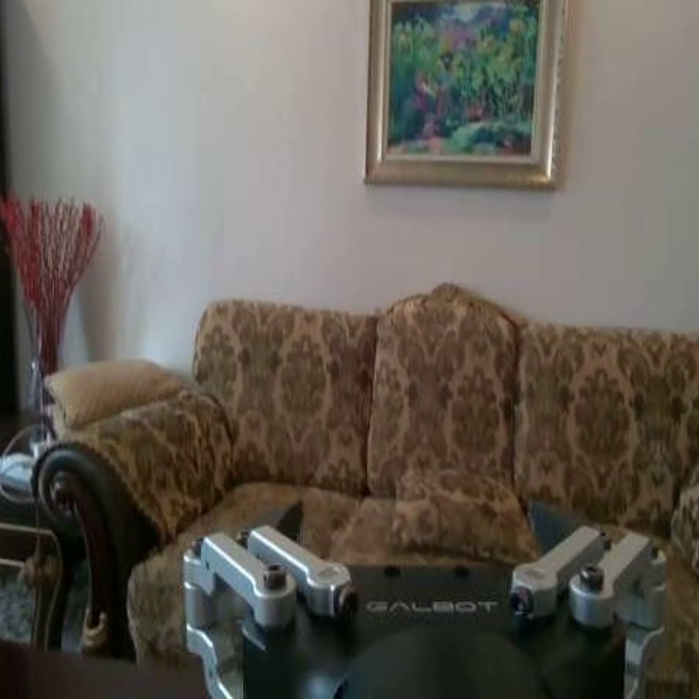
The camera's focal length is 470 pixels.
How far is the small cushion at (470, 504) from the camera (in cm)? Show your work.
True span ≈ 23.7 cm
Edges: (463, 554), (475, 473)
Span in pixels = √((475 − 463)² + (554 − 473)²) = 82 px
Distance from the camera = focal length × true span ÷ span in pixels = 470 × 23.7 ÷ 82 = 135.8 cm
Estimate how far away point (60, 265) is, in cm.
216.9
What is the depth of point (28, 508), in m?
1.461
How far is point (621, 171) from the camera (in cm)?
192.2
